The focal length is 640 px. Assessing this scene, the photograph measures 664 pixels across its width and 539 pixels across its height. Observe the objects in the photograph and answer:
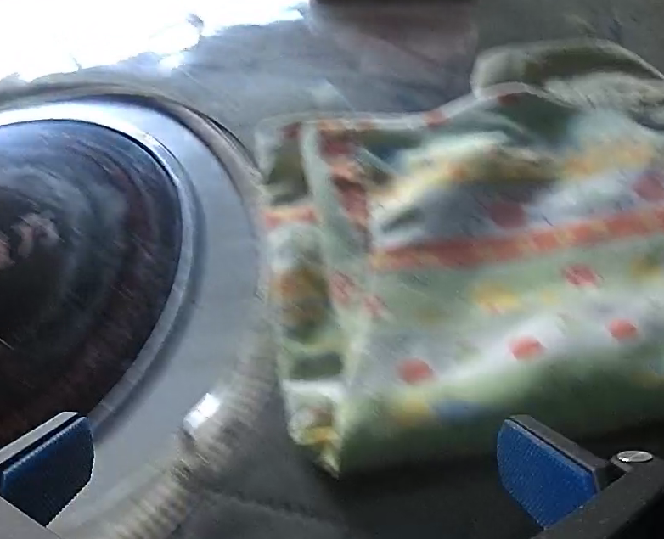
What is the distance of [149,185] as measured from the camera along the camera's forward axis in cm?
28.3

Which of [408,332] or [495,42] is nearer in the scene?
[408,332]

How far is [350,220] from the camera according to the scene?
0.231 metres

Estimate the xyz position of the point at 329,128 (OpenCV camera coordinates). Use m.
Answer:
(-0.001, -0.059, 0.263)

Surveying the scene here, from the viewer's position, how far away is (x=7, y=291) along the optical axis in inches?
9.61

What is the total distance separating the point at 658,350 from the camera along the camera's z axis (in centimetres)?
18.6

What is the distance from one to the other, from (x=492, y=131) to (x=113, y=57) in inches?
9.42

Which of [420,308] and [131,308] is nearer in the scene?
[420,308]

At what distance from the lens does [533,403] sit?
17.9cm

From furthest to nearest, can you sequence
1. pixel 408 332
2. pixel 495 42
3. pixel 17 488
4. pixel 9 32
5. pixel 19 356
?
pixel 9 32 > pixel 495 42 > pixel 19 356 > pixel 408 332 > pixel 17 488

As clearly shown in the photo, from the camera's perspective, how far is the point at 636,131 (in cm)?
26.6

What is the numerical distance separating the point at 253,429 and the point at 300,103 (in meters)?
0.182

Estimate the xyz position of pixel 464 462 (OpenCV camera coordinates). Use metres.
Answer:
(0.042, 0.060, 0.190)

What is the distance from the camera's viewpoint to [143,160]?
0.970 feet

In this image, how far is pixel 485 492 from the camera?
7.20 inches

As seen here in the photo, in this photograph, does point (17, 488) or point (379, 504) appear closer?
point (17, 488)

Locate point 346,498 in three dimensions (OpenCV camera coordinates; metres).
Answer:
(0.005, 0.070, 0.184)

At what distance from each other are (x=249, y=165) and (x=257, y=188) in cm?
1.6

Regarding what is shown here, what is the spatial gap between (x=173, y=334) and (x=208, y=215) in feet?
0.205

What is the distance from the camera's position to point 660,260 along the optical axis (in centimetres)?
21.3

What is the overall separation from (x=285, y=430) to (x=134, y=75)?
0.789ft

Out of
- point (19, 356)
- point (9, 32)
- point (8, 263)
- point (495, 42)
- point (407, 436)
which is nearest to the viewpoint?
point (407, 436)

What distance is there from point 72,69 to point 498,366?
1.019 ft
